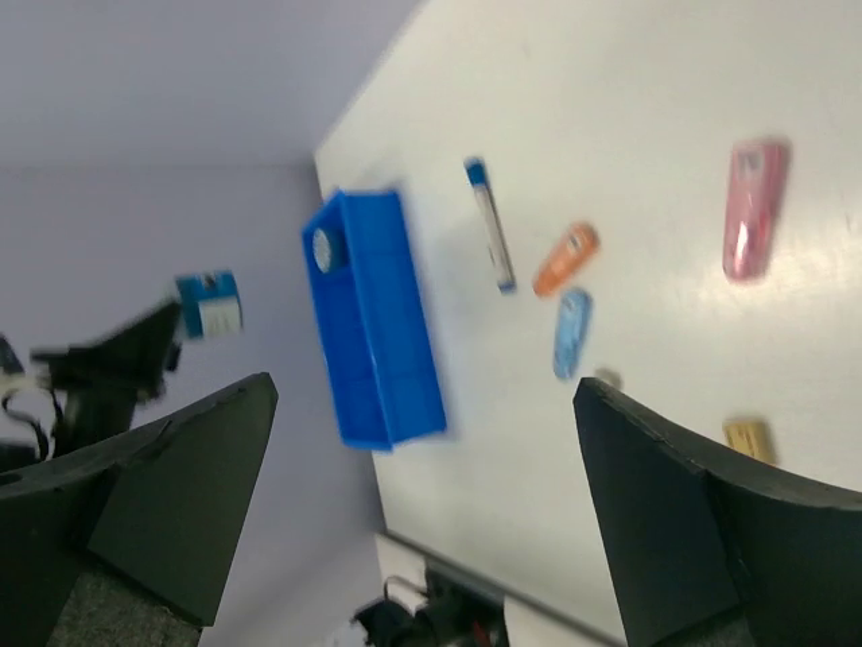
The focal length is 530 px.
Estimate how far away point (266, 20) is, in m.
0.60
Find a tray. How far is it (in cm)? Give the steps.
Location: (371, 317)
Edges: (344, 191), (397, 443)
Apparent size = √((397 - 344)² + (443 - 191)²) = 258 px
Real size ≈ 32.6 cm
Distance from the camera = focal length × real size / apparent size = 530 × 32.6 / 258 = 67.0 cm
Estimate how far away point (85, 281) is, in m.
0.82
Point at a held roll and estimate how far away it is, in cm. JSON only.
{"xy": [208, 302], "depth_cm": 49.1}
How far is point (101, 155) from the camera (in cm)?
82.6
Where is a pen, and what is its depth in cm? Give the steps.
Location: (489, 223)
Edges: (472, 158), (509, 292)
Apparent size = √((509 - 472)² + (292 - 158)²) = 139 px
Real size ≈ 14.6 cm
Distance from the camera = focal length × real size / apparent size = 530 × 14.6 / 139 = 55.7 cm
